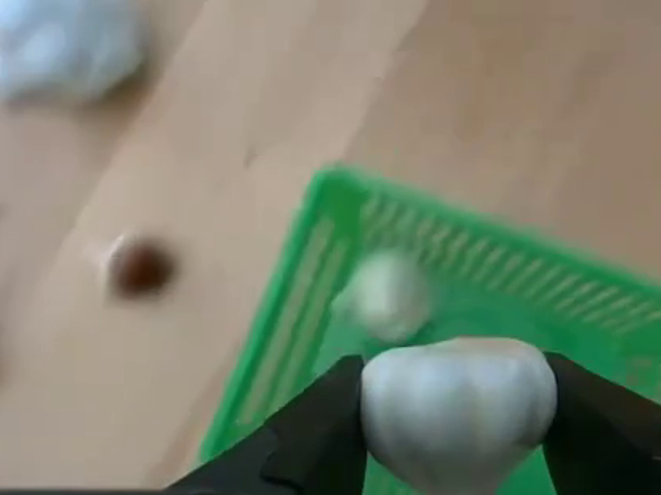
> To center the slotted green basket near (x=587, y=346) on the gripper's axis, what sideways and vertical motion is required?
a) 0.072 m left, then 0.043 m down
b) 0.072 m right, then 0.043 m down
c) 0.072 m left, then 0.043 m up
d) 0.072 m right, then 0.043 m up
b)
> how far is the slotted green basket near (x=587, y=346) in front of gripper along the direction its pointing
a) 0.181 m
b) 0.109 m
b)
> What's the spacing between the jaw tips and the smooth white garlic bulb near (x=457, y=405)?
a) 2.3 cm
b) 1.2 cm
a)
